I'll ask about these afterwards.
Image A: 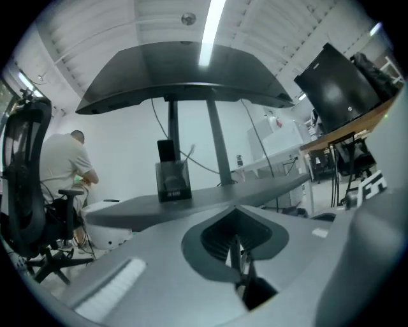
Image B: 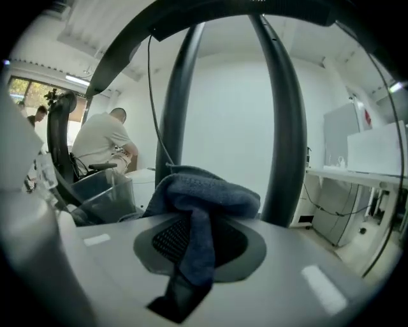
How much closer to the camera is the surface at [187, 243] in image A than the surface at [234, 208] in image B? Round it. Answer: 4 cm
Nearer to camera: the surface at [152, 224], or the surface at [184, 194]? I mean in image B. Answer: the surface at [152, 224]
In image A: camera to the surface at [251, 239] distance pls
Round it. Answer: ~7 cm
